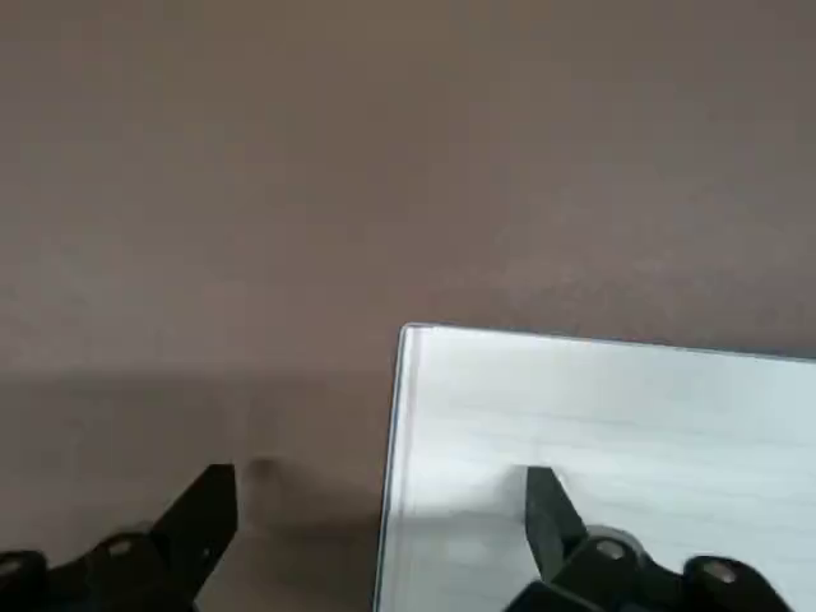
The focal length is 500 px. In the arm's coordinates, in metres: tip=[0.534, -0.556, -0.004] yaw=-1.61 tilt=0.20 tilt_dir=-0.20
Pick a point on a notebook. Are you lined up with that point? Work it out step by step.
Notebook: at (678, 446)
Where the gripper would land: (384, 473)
Error right in the picture ≈ 0.089 m
Error up in the picture ≈ 0.010 m
Picture right, in the arm's axes = (cos(yaw), sin(yaw)) = (cos(-1.61), sin(-1.61)) = (-0.039, -0.999)
Picture up, in the arm's axes = (-sin(yaw), cos(yaw)) = (0.999, -0.039)
Move = error right × picture right + error up × picture up = 0.089 × (-0.039, -0.999) + 0.010 × (0.999, -0.039) = (0.007, -0.089) m
New position = tip + move = (0.534, -0.556) + (0.007, -0.089) = (0.541, -0.645) m
Distance to move = √(0.007² + (-0.089)²) = 0.089 m
Lined up (within 0.02 m)? 0.089 ≥ 0.02, so no
